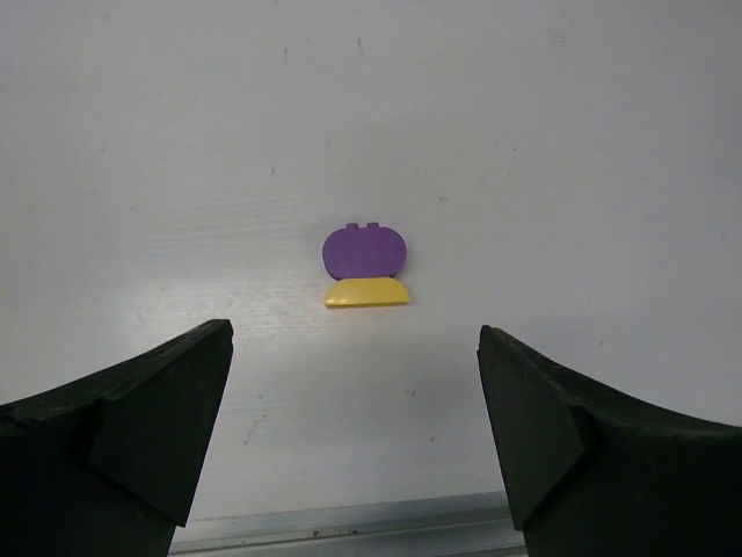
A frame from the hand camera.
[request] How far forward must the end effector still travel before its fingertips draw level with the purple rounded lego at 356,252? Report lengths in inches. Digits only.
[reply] 6.0
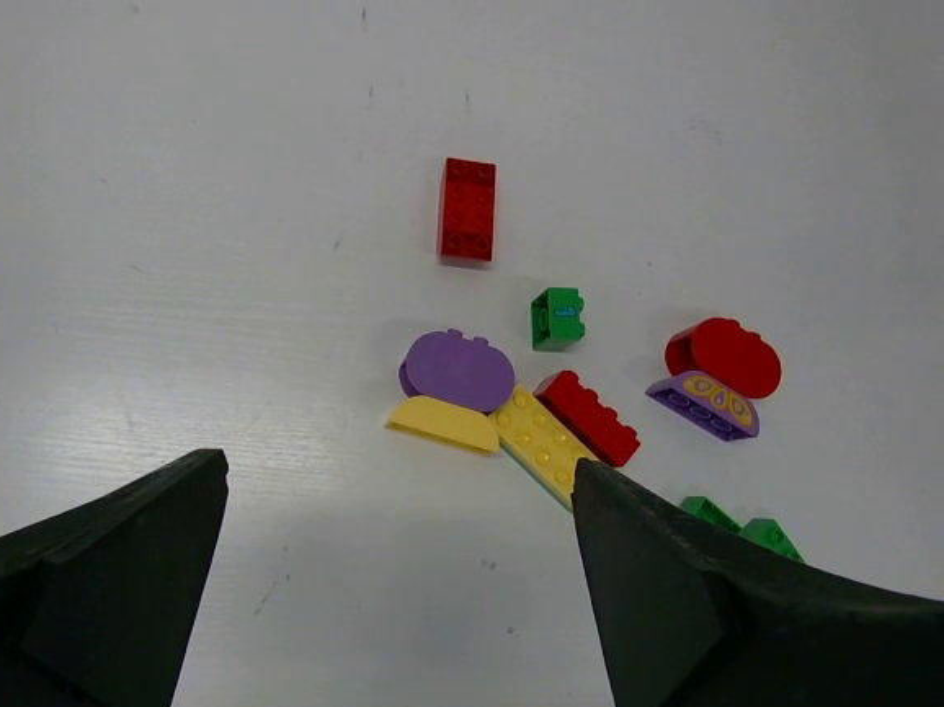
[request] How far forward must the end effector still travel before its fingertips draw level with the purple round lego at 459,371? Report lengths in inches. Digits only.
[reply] 6.2
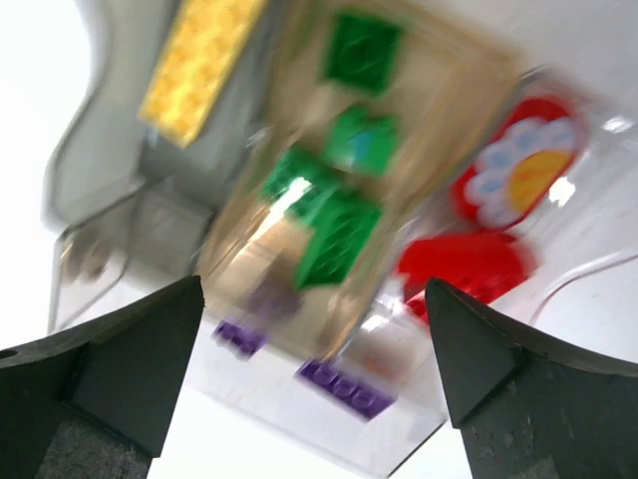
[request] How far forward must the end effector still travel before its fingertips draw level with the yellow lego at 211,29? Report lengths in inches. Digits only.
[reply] 4.8
